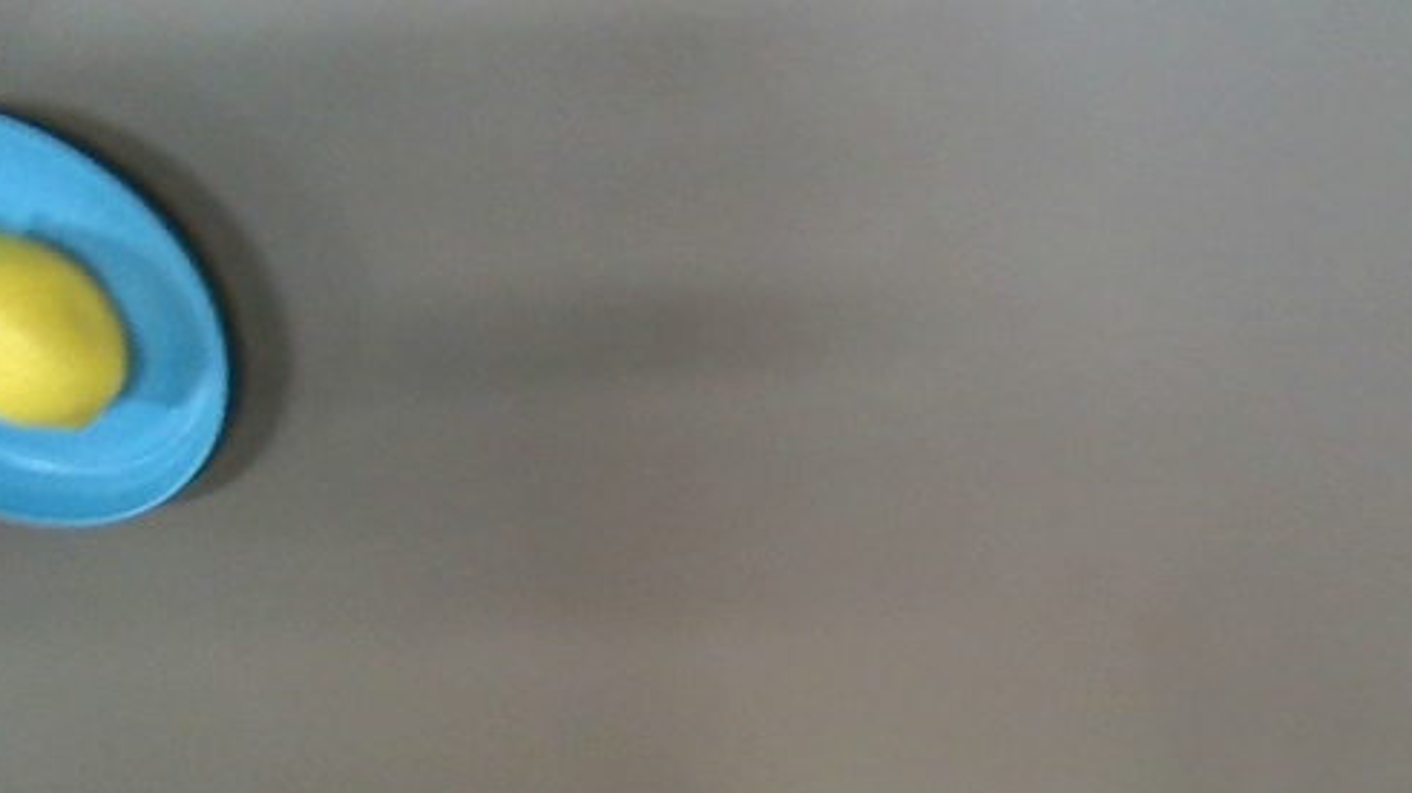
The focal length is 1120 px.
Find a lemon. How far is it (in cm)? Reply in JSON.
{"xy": [30, 328], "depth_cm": 44.5}
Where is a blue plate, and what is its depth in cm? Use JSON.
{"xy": [15, 179], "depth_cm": 47.1}
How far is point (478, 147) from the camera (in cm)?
46.5
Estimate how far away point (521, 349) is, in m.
0.506
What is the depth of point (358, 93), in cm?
45.7
